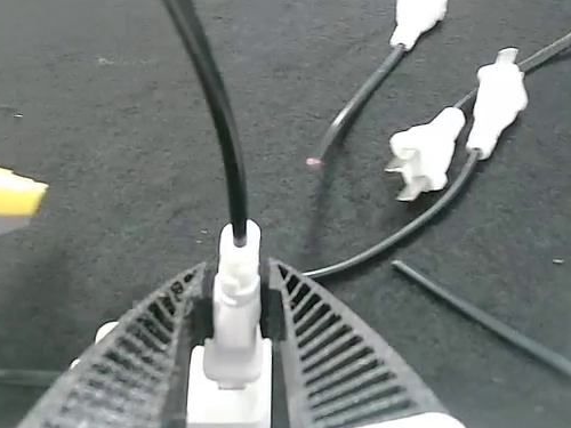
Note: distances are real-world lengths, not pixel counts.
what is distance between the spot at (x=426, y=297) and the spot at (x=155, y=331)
10 cm

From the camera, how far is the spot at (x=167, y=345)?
10 cm

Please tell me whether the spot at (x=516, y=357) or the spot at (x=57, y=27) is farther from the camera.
The spot at (x=57, y=27)

